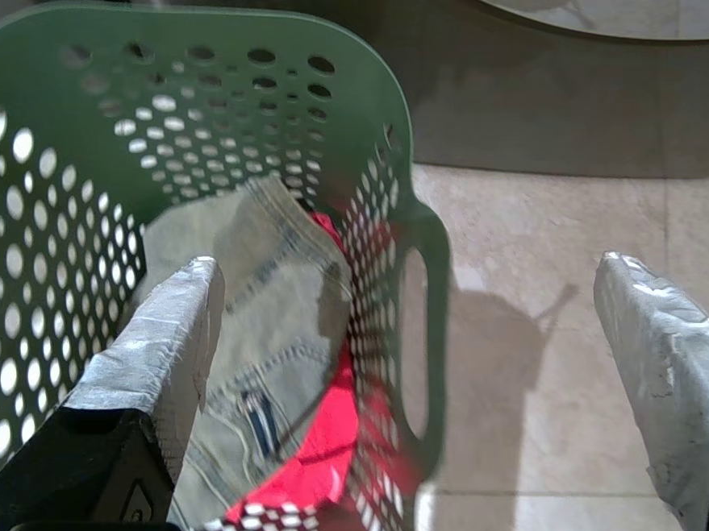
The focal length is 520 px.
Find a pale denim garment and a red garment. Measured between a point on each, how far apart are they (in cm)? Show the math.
Pale denim garment: pixel (277, 255), depth: about 47.2 cm
Red garment: pixel (309, 482), depth: about 48.7 cm
Difference across the image: about 21.4 cm
Depth difference = 48.7 - 47.2 = 1.5 cm
Straight-line distance = sqrt(difference across the image^2 + depth difference^2) = sqrt(21.4^2 + 1.5^2) = 21.5 cm
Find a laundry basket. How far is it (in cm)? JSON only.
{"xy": [123, 107], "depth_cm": 40.3}
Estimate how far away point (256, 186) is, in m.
0.482
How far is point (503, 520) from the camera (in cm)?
61.5
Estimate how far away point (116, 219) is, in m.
0.499
